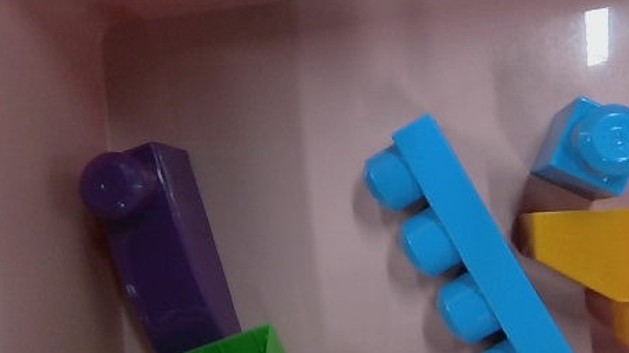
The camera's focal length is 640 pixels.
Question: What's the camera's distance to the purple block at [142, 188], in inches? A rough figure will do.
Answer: Approx. 10 in

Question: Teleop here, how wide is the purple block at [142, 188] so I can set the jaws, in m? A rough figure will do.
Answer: Approx. 0.04 m

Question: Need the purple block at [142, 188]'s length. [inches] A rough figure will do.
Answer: Approx. 3 in

